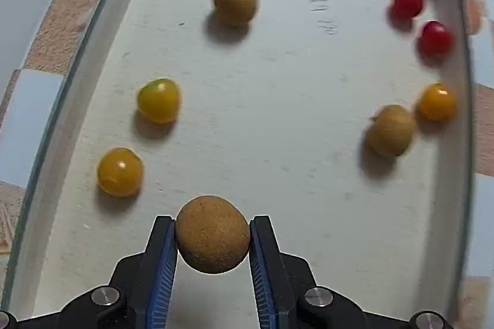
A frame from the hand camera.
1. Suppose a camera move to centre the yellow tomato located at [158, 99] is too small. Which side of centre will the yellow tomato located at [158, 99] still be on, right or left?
left
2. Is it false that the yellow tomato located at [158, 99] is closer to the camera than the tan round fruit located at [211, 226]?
yes
